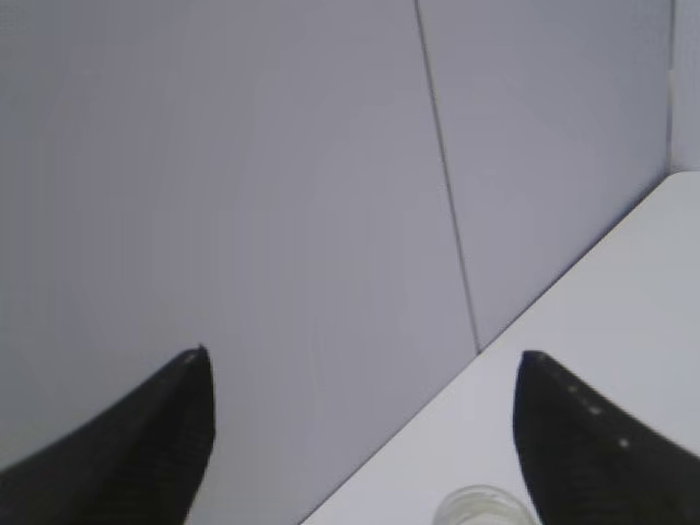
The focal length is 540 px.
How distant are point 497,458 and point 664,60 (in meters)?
0.518

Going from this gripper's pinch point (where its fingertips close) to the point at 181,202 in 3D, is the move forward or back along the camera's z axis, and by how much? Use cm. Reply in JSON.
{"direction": "forward", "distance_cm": 19.2}

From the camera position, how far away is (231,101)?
314 mm

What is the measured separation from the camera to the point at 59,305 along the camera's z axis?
0.934 ft

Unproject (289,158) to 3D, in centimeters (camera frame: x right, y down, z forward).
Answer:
(-4.2, -5.9, 35.0)

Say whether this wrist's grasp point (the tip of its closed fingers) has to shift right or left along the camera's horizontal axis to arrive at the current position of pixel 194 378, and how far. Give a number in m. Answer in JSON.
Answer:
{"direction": "left", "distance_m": 0.033}

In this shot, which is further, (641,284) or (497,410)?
(641,284)

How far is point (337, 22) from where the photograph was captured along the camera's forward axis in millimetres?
347

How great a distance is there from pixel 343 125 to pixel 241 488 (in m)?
0.274

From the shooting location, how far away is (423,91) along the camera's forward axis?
413mm

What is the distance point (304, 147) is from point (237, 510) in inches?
10.64

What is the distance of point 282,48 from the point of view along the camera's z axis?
327 mm

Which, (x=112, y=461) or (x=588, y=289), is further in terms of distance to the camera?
(x=588, y=289)

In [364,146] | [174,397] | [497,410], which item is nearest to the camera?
[174,397]

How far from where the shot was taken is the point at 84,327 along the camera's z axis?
29.6 centimetres

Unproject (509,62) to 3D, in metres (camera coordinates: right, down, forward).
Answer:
(0.134, -0.159, 0.465)

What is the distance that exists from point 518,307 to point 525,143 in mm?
176

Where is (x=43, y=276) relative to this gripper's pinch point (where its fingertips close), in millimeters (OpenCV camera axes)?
(-160, -18, 155)

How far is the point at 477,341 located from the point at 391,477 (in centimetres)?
17.0

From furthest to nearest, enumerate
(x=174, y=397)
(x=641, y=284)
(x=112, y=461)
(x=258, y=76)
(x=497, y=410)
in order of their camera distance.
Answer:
(x=641, y=284)
(x=497, y=410)
(x=258, y=76)
(x=174, y=397)
(x=112, y=461)

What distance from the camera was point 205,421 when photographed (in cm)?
11.3

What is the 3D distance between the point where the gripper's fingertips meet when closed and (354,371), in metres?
0.321

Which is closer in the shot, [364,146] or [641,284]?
[364,146]

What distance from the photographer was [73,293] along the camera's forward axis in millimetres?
288

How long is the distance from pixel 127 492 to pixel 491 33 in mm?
444

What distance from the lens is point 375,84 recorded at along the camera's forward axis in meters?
0.380

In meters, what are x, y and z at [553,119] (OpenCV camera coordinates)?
(0.198, -0.126, 0.532)
